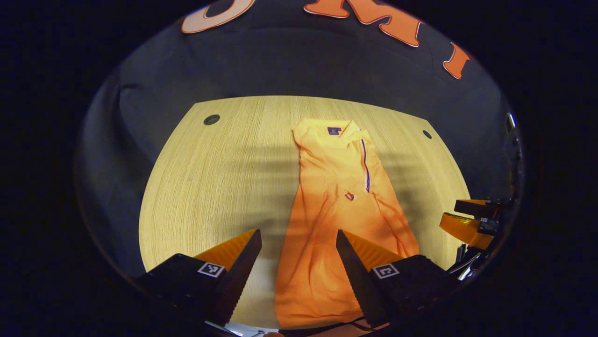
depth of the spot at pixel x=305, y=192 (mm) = 291
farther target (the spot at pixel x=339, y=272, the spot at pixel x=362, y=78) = spot at pixel x=362, y=78
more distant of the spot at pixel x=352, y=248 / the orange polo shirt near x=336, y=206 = orange polo shirt near x=336, y=206
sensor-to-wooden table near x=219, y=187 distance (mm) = 283
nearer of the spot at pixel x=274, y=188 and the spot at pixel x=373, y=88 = spot at pixel x=274, y=188
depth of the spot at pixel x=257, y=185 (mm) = 296
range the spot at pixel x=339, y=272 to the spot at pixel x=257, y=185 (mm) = 254
